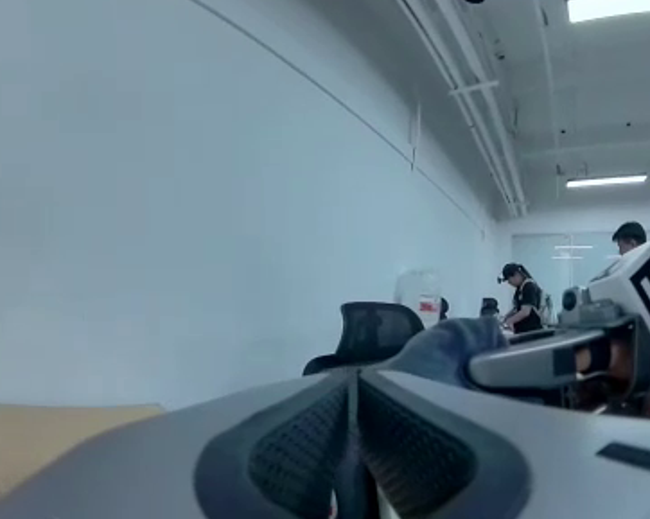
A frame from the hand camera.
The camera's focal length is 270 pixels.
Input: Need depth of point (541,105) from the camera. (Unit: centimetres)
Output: 267.1 centimetres
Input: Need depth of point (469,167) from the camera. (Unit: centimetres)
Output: 309.9 centimetres
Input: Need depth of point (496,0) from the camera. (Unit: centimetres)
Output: 156.0 centimetres
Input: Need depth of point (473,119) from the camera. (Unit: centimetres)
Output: 210.9 centimetres
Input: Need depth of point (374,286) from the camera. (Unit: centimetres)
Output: 164.4 centimetres
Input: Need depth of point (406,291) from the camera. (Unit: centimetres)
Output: 179.4 centimetres
